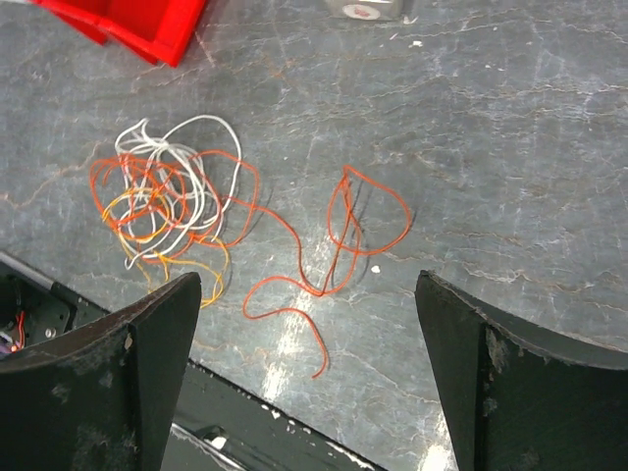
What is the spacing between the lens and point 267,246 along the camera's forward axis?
0.366m

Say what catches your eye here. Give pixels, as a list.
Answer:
- cables (169, 201)

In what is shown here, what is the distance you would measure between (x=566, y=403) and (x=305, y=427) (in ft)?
1.021

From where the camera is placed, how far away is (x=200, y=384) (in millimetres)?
373

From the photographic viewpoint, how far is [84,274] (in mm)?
438

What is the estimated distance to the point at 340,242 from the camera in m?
0.342

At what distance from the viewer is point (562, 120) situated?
294mm

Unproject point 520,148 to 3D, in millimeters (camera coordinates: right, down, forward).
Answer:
(165, -69, 302)

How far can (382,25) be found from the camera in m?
0.350

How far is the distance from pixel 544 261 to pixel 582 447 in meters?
0.262

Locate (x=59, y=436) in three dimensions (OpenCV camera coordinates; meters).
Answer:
(-0.044, 0.035, 0.067)

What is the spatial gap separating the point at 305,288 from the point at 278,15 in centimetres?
27.7

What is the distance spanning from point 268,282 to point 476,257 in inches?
7.21

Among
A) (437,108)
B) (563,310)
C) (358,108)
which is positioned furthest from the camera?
(358,108)

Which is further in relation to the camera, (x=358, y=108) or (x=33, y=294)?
(x=33, y=294)

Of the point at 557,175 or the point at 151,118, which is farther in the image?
the point at 151,118

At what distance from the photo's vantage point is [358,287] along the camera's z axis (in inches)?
13.12

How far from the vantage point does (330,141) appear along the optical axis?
1.166 ft
